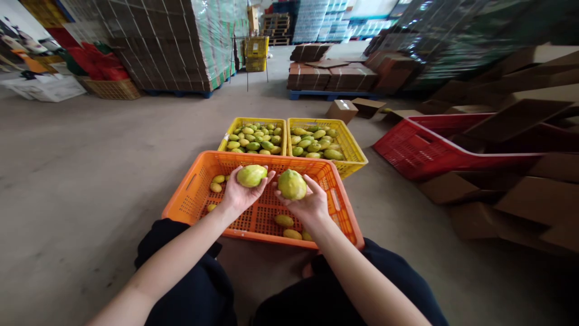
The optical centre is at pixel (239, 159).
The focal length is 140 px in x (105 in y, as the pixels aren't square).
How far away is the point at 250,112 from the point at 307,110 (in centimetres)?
62.5

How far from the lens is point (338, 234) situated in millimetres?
242

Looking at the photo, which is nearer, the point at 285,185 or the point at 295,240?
the point at 285,185

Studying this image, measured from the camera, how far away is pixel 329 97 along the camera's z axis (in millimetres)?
1705

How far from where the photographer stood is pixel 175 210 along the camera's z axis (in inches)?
20.48

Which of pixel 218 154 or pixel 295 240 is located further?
pixel 218 154

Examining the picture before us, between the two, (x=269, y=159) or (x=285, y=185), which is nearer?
(x=285, y=185)

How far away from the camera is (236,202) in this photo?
0.942ft

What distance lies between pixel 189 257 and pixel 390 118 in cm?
206.4

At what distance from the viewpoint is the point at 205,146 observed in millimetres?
1184

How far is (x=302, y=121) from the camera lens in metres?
1.011

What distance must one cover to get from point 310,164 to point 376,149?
914mm

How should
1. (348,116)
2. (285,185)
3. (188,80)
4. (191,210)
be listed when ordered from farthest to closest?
(188,80) → (348,116) → (191,210) → (285,185)

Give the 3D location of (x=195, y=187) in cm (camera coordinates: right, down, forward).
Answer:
(-20.1, 16.8, 65.9)

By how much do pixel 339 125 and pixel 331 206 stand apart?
73.7cm

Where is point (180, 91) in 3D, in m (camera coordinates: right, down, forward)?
(-0.771, -1.178, 1.854)

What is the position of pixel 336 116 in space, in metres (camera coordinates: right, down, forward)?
(0.879, -0.518, 1.309)

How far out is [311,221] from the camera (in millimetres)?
259

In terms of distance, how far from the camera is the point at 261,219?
0.717 meters

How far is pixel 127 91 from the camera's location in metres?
1.877

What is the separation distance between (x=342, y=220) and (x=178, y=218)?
0.578 metres

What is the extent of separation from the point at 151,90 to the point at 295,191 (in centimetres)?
251.6

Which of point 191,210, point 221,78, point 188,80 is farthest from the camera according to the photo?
point 221,78
